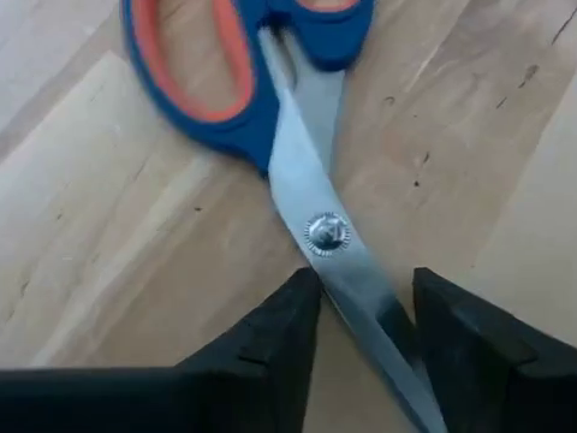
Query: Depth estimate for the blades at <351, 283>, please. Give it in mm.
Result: 103 millimetres.
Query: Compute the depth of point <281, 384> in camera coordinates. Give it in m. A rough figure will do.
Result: 0.07 metres.
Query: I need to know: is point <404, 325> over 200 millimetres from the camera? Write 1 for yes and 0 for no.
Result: 0
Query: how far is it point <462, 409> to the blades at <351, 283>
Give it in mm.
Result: 41 millimetres.
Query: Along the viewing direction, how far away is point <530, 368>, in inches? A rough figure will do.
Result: 2 inches.
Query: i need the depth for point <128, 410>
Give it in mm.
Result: 37 millimetres.
